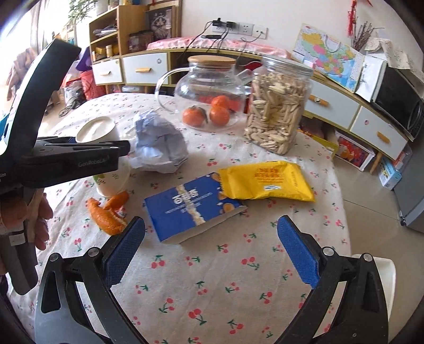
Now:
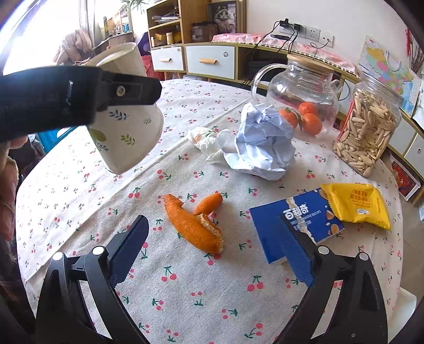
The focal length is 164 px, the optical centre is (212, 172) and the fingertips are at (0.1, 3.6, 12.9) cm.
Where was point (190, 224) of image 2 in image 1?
[101, 217]
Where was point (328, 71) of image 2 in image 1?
[228, 63]
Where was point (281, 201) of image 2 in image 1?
[171, 189]
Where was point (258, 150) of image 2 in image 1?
[152, 150]
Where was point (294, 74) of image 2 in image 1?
[194, 74]
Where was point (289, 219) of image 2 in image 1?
[177, 203]
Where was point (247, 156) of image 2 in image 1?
[143, 156]
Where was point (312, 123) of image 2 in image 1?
[217, 115]
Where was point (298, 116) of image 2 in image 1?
[203, 111]
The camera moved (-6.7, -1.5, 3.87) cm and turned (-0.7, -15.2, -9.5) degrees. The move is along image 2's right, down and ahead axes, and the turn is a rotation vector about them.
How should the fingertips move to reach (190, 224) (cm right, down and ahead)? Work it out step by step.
Same point in image 1: (101, 217)
Lens distortion: too large to triangulate
Depth by eye ≈ 13.6 cm
Right of the camera = (x - centre x) * depth / focal length = (190 - 212) * 13.6 / 164 = -1.8 cm
Down from the camera = (y - centre y) * depth / focal length = (224 - 172) * 13.6 / 164 = 4.3 cm
From the fingertips = (right, down, depth) - fingertips = (-1.8, 4.3, 13.6) - (0.1, 3.6, 12.9) = (-1.9, 0.7, 0.7) cm
Between the fingers? maybe
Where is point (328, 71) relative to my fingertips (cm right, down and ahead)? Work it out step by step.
Same point in image 1: (228, 63)
Lens distortion: too large to triangulate
Depth by eye ≈ 16.4 cm
Right of the camera ≈ 17.6 cm
Down from the camera ≈ -15.5 cm
From the fingertips = (right, down, depth) - fingertips = (17.6, -15.5, 16.4) - (0.1, 3.6, 12.9) = (17.5, -19.1, 3.5) cm
Between the fingers? no
